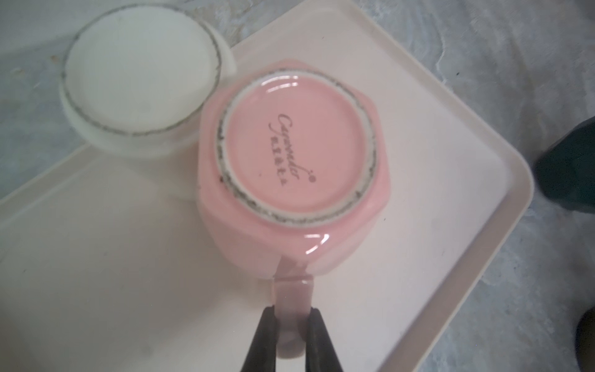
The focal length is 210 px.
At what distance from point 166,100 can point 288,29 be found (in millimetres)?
182

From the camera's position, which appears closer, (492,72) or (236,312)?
(236,312)

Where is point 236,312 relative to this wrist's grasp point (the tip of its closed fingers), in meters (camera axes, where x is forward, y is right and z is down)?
(0.050, -0.036, 0.026)

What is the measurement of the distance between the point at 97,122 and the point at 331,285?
159 mm

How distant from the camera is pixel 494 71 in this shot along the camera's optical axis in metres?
0.226

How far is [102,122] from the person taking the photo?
8.5cm

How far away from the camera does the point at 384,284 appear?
159 millimetres

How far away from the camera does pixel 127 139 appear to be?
86mm

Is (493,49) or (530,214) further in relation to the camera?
(493,49)

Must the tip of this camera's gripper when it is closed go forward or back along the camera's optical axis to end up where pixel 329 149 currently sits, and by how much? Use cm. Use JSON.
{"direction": "back", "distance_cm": 2.3}

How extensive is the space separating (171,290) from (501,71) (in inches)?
14.81

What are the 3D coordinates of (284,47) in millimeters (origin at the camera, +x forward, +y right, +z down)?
(207, -4, -138)

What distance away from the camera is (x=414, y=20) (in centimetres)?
23.5

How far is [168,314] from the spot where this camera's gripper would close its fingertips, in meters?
0.098

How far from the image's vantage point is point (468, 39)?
236 millimetres

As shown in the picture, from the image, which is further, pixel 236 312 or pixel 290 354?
pixel 236 312

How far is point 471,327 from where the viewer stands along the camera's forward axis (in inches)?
6.26

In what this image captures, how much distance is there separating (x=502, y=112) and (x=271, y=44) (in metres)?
0.244

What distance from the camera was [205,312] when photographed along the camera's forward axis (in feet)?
0.473

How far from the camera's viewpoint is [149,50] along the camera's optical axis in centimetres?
9.4

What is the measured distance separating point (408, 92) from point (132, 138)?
0.232 metres

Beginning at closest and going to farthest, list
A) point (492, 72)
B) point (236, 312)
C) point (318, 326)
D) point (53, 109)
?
point (318, 326) → point (236, 312) → point (53, 109) → point (492, 72)

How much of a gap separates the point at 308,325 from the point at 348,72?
212 mm

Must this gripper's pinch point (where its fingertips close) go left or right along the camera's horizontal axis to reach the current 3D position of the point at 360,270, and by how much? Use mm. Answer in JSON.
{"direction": "right", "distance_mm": 55}

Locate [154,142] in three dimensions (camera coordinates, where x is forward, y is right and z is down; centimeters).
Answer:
(8.8, -5.7, -2.1)

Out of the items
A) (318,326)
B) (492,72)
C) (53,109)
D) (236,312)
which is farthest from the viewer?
(492,72)

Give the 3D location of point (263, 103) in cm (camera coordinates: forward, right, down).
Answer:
(7.7, -1.0, -3.2)
